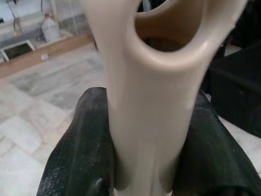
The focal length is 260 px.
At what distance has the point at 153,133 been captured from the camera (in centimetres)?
6.2

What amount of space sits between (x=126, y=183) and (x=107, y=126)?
19mm

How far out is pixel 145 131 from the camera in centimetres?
6.1

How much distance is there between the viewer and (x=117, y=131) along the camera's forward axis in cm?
6.5

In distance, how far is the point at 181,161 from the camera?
2.94 inches

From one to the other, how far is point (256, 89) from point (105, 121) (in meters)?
1.042

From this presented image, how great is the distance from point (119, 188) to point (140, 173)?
13mm

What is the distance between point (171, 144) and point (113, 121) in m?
0.016

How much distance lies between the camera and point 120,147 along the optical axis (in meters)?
0.067

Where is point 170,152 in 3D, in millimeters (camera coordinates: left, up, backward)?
(-10, -14, -68)

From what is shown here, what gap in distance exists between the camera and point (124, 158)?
6.9cm

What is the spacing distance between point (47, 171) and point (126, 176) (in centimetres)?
2.2

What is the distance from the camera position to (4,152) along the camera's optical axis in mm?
1237

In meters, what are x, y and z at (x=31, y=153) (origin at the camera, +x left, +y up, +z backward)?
(0.464, -0.261, -1.206)

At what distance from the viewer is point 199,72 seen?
69mm

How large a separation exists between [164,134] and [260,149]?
1146 mm

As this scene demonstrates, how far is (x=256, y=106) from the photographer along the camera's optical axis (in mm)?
1029

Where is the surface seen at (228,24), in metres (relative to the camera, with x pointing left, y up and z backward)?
(-0.027, 0.020, -0.071)
